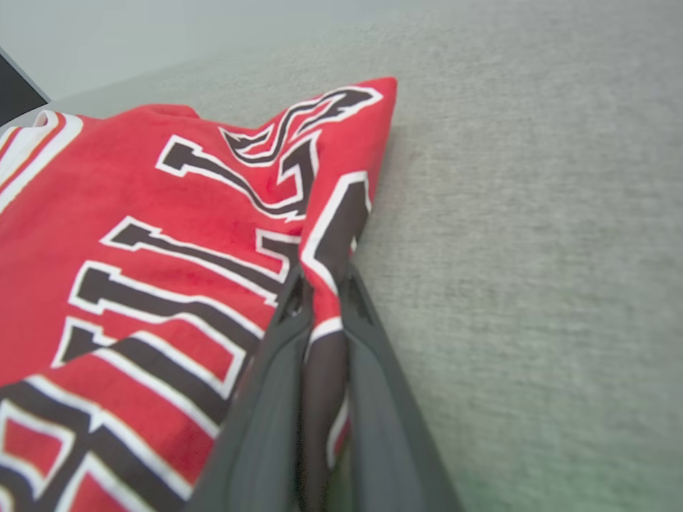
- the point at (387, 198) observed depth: 11.4 centimeters
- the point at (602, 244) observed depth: 8.7 centimeters
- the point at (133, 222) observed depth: 12.4 centimeters
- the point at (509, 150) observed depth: 11.3 centimeters
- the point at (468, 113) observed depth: 13.0 centimeters
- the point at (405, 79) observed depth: 15.6 centimeters
